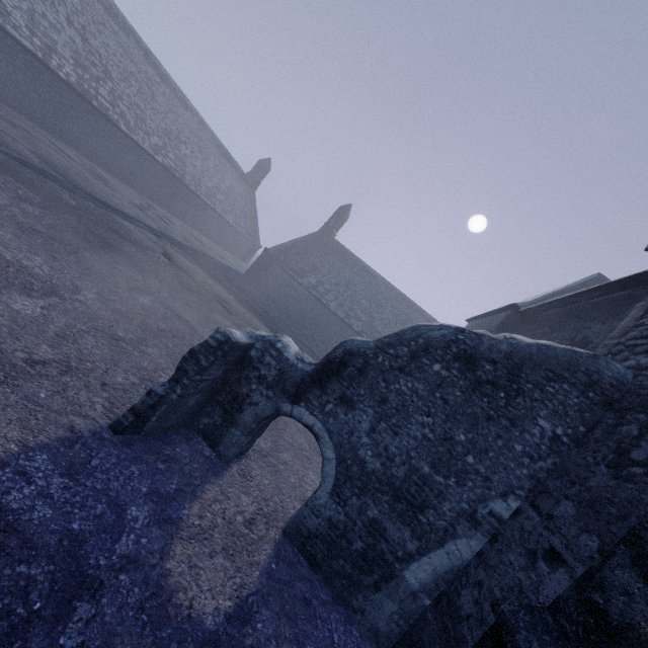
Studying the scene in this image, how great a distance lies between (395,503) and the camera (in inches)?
168

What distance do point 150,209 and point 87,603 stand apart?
24493 mm

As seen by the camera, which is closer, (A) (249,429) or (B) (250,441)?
(A) (249,429)

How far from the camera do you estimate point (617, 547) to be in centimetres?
147

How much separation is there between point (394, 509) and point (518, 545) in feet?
4.62

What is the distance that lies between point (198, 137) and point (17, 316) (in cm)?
3390

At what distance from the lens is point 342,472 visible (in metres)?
4.48

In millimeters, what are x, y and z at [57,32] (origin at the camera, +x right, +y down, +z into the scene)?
(-14346, -15652, 17422)

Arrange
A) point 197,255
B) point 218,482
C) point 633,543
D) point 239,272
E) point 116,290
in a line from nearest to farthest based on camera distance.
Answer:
point 633,543 → point 218,482 → point 116,290 → point 197,255 → point 239,272

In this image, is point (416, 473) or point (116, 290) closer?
point (416, 473)

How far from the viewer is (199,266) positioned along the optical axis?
17.4 meters

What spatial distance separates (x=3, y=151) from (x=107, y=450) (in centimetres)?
1169

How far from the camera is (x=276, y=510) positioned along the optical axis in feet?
16.0

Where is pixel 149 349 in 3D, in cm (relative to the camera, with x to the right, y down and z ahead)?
(-331, 49, 615)

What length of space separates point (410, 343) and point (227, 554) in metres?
3.37

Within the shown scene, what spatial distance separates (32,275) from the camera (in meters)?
5.43

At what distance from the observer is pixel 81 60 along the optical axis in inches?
740

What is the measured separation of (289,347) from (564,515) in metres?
3.83

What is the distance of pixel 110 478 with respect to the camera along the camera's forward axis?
11.0 ft

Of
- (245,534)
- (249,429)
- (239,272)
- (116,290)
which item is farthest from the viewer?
(239,272)

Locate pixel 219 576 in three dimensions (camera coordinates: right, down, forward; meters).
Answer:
(-1.07, 2.59, 3.32)

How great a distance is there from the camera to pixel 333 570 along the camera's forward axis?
4.31 metres

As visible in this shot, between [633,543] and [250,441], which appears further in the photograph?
[250,441]
